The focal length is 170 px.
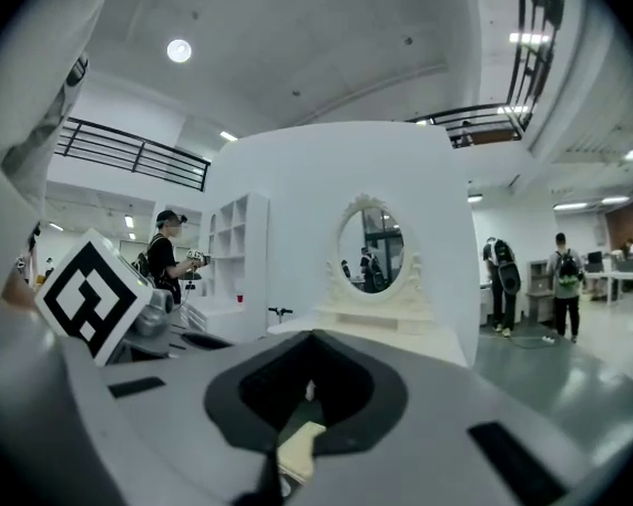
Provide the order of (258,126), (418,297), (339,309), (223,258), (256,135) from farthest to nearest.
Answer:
1. (258,126)
2. (256,135)
3. (223,258)
4. (339,309)
5. (418,297)

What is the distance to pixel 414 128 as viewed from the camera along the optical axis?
2.995ft

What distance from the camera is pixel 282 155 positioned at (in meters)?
1.65

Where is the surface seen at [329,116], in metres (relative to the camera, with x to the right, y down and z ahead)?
(0.377, -3.757, 3.814)

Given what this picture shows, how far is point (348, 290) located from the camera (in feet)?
3.57

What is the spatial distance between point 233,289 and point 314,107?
16.018 feet

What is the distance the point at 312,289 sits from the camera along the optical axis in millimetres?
1268

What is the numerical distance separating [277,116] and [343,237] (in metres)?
4.81

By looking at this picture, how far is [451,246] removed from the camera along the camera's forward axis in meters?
0.79

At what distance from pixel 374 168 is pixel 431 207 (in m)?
0.47

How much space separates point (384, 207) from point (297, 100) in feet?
14.82

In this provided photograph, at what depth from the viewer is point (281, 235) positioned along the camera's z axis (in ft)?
5.02

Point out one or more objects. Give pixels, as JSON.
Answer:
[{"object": "stool", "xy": [302, 447]}]

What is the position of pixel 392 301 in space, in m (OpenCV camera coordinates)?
(0.443, 0.286, 0.913)

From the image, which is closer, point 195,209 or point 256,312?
point 256,312

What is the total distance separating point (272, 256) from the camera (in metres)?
1.58

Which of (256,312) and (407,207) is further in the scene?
(256,312)

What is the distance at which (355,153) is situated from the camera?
1145 mm
